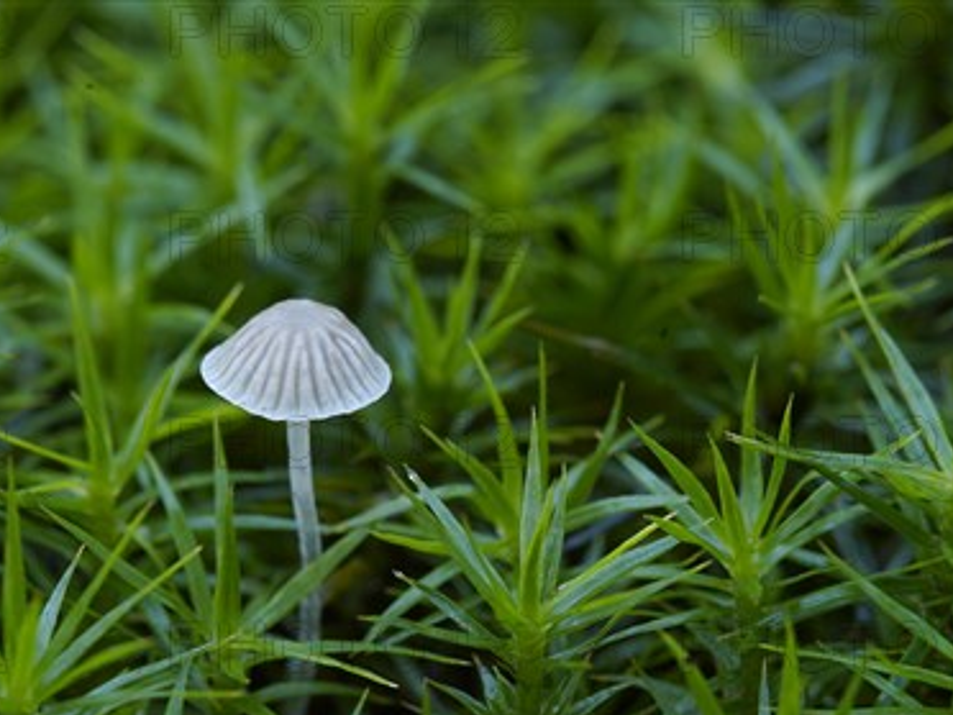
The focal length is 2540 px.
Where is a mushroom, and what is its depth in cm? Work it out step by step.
Position in the image: (298, 393)
Edge pixels: (293, 301), (313, 641)
Apparent span = √((313 - 293)² + (641 - 301)²) = 341 px
True span ≈ 2.4 cm
Depth = focal length · true span / apparent span = 2540 · 2.4 / 341 = 17.9 cm
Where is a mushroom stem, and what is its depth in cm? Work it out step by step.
Position in the image: (303, 526)
Edge pixels: (298, 421), (308, 672)
Apparent span = √((308 - 298)² + (672 - 421)²) = 251 px
True span ≈ 1.8 cm
Depth = focal length · true span / apparent span = 2540 · 1.8 / 251 = 18.2 cm
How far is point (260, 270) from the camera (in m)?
0.218
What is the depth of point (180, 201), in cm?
22.2
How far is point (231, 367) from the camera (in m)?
0.177
